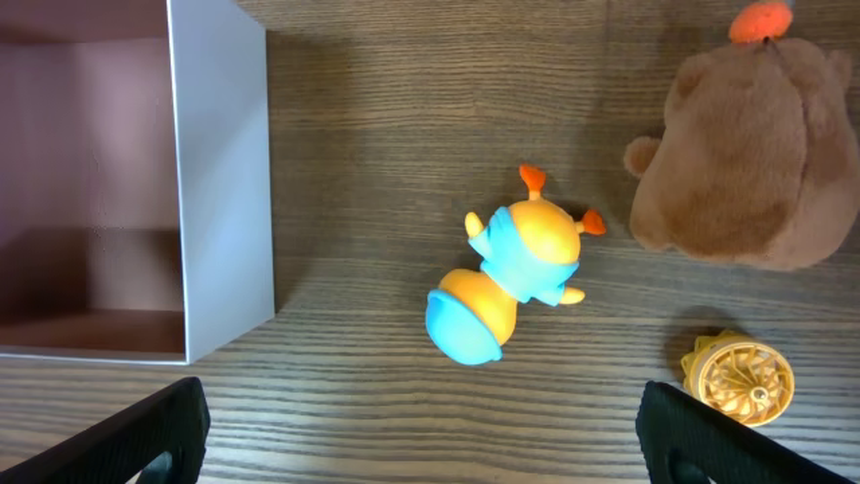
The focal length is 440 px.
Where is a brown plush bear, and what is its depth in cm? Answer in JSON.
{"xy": [747, 200], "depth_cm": 18.3}
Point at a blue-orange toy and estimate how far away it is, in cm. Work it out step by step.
Position in the image: (527, 246)
Edges: (433, 339), (570, 216)
Apparent size = sqrt((570 - 433)^2 + (339 - 216)^2) = 184 px
Actual size: about 10.1 cm
Depth = focal length * actual size / apparent size = 440 * 10.1 / 184 = 24.2 cm
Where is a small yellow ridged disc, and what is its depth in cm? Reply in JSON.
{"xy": [739, 375], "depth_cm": 24.1}
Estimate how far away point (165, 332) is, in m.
0.25
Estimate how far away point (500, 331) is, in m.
0.24
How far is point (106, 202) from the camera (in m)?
0.30
